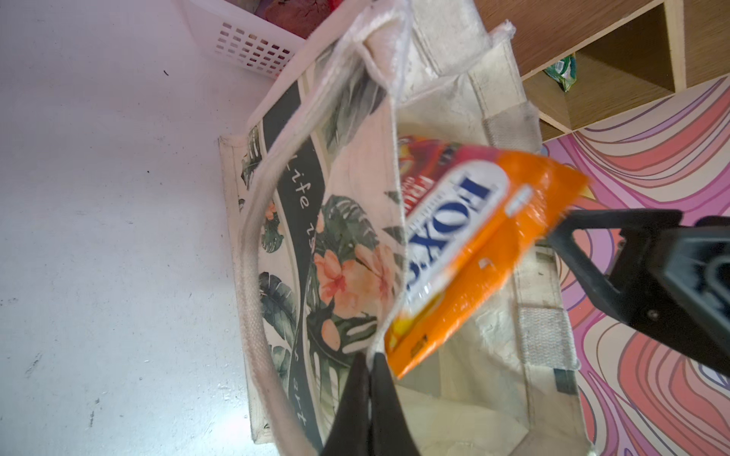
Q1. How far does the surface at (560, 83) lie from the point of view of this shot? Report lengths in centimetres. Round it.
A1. 51cm.

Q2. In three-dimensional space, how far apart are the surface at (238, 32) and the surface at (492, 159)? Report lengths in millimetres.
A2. 240mm.

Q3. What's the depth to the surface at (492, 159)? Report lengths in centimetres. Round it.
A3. 15cm.

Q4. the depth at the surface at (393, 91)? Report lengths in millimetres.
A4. 87mm.

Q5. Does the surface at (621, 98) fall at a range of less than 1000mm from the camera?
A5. Yep.

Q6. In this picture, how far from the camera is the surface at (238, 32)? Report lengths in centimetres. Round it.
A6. 23cm.

